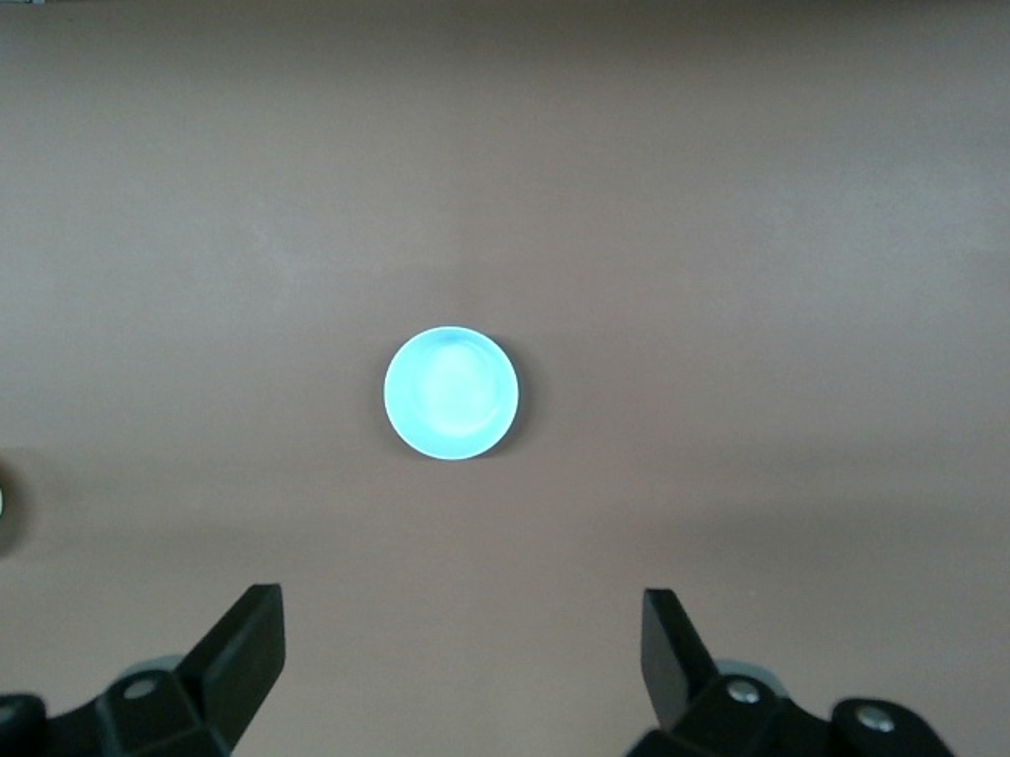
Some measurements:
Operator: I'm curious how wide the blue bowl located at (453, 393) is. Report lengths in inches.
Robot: 5.0in
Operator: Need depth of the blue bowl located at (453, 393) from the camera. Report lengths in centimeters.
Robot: 58.3cm
